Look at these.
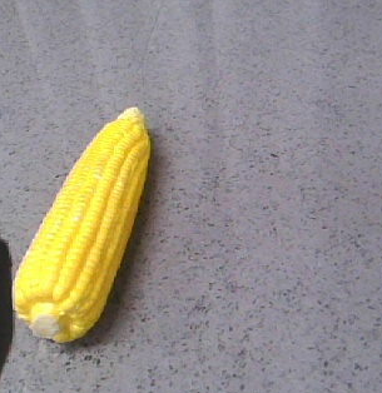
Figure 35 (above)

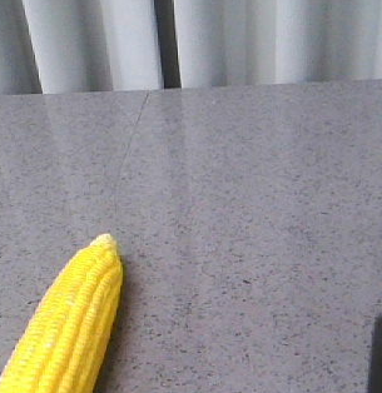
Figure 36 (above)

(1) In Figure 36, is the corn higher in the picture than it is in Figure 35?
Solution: No.
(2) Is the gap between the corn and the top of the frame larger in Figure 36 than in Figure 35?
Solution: Yes.
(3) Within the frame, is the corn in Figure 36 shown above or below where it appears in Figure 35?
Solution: Below.
